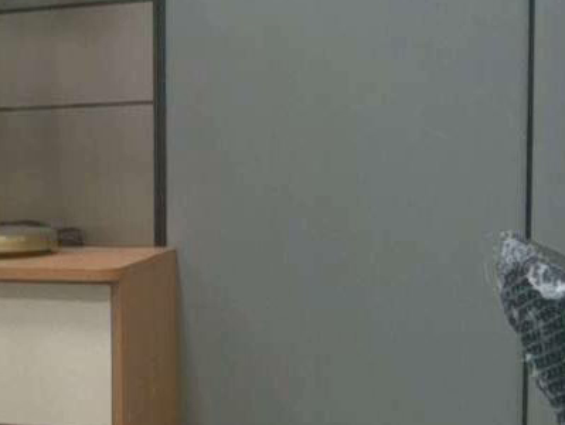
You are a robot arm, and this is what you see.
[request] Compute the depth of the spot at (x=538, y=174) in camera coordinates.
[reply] 1115mm
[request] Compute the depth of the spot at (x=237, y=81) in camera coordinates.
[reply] 1120mm
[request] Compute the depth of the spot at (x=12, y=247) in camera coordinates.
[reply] 889mm
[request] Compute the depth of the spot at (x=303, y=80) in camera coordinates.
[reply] 1118mm
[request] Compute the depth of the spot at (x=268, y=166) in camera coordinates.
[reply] 1121mm
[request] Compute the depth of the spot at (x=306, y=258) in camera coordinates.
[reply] 1125mm
